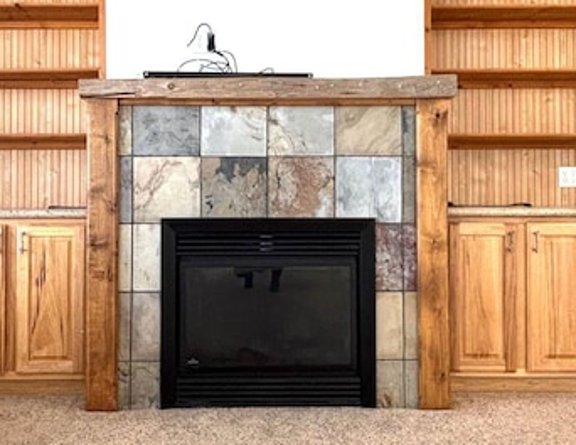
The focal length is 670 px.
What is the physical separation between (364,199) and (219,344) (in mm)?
929

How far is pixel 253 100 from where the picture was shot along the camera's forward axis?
3011 mm

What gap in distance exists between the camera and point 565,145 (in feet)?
12.9

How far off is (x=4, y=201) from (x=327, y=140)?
2.00m

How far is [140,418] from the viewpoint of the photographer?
2.85m

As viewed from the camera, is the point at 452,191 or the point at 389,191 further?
the point at 452,191

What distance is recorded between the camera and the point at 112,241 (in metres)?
2.96

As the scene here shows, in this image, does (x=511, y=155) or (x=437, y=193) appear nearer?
(x=437, y=193)

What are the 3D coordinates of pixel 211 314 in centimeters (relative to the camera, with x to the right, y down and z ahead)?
(-35, 41, 305)

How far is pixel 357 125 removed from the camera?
3.03m

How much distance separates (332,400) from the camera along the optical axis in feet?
9.95

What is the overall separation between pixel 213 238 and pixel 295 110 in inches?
27.3

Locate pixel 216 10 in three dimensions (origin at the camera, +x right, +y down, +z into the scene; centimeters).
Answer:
(-38, -111, 344)

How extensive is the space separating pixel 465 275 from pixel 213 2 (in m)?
1.88

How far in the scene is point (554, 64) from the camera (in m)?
3.89

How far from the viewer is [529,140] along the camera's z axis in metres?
3.83

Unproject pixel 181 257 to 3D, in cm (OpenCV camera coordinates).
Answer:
(-49, 15, 303)

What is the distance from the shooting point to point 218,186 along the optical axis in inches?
119

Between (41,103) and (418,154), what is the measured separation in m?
2.23

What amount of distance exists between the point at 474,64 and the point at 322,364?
202 cm

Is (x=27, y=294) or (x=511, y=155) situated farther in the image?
(x=511, y=155)
